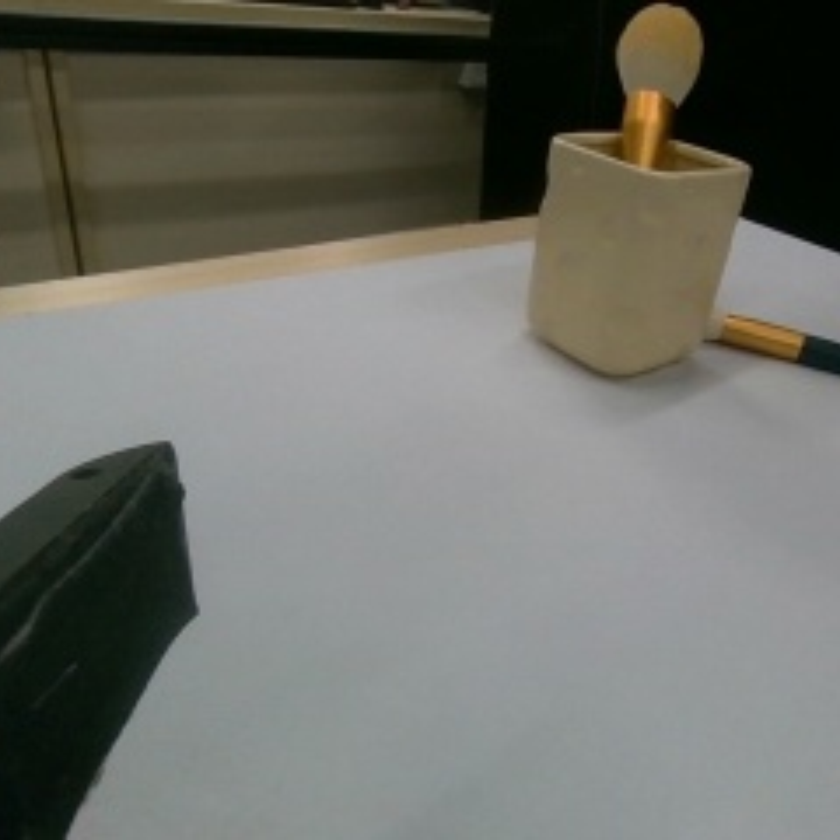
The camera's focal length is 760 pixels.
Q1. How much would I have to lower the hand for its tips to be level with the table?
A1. about 4.6 in

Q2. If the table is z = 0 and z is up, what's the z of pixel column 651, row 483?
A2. about 0.0 in

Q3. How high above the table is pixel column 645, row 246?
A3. about 2.9 in

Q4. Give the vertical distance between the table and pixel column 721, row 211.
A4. about 3.5 in

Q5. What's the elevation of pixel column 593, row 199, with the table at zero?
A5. about 3.5 in

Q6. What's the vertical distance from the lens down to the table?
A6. about 7.1 in

